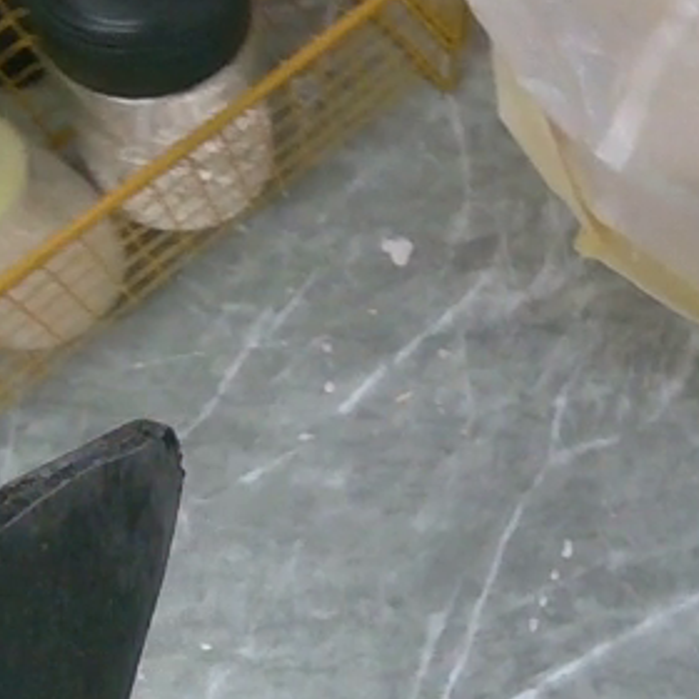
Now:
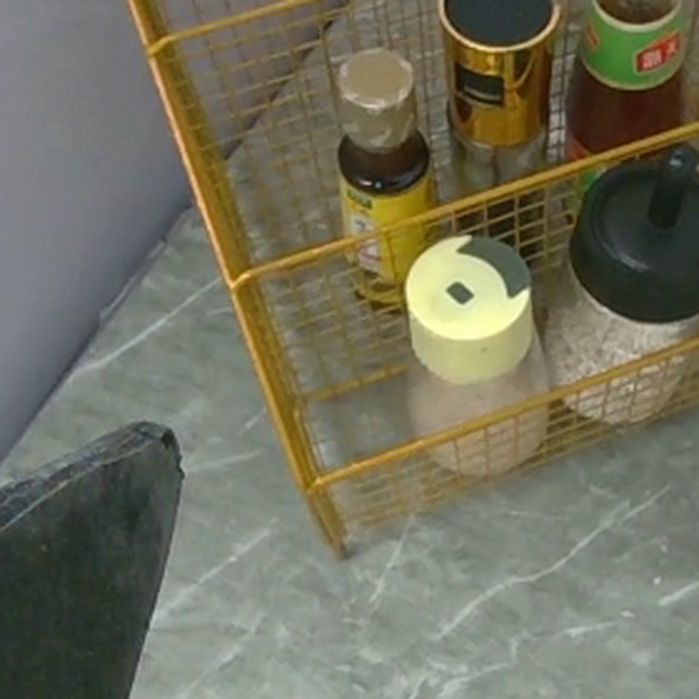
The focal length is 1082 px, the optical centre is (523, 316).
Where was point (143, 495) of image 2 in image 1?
on the gripper
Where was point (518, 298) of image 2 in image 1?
out of view
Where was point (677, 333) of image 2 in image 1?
[221, 94]
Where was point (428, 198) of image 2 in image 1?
out of view
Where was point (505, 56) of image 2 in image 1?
out of view
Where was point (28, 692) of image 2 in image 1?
on the gripper
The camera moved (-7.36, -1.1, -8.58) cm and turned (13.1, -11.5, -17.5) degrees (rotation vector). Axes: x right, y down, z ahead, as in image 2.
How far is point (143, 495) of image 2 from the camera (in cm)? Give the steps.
In image 1: it moves with the camera, so can't triangulate
Estimated depth ≈ 13.6 cm
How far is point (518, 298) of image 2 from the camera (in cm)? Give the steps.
In image 1: out of view, so can't triangulate
Estimated depth ≈ 39.8 cm
